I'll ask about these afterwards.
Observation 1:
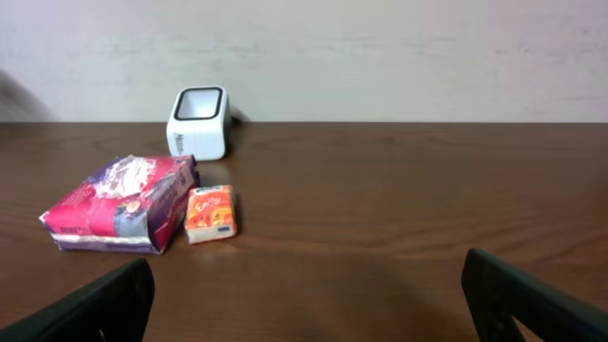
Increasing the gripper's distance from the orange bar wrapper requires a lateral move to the right.
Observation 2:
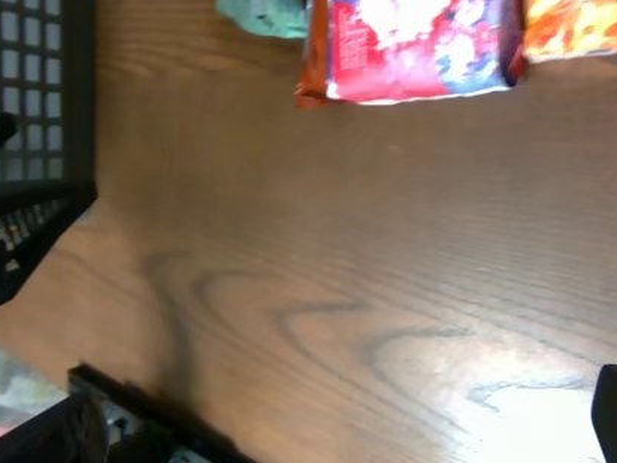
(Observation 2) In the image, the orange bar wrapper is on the right.
